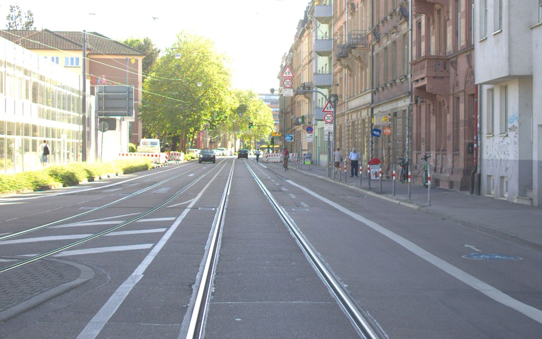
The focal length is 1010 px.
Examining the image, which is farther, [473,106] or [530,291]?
[473,106]

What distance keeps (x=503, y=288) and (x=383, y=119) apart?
1723 inches

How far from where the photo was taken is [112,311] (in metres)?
9.17

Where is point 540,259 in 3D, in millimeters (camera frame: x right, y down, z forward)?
(3880, 1290, 14597)

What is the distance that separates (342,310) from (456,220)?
12.6 meters

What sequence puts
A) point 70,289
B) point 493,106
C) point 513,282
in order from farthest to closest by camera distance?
point 493,106 > point 513,282 > point 70,289

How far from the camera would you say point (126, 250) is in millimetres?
14592

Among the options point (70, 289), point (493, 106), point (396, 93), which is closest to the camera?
point (70, 289)

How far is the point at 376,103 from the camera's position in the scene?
59293 mm

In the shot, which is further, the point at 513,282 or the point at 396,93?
the point at 396,93

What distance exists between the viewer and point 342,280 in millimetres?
11549

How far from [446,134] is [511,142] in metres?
10.1

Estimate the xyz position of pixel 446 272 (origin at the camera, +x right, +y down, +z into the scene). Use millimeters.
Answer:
(2207, 1287, 12772)

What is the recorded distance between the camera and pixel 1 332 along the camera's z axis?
8124 mm

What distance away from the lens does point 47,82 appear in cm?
6149

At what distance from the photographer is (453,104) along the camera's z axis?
3865 cm

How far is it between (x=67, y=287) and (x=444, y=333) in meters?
4.03

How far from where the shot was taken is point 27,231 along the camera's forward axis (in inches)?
689

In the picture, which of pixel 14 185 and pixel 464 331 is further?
pixel 14 185

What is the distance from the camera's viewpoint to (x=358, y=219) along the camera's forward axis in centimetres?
2165

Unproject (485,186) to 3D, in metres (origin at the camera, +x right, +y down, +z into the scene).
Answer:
(6.90, 0.55, 32.54)

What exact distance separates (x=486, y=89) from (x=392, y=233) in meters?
15.6

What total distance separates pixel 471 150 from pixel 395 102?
59.6ft
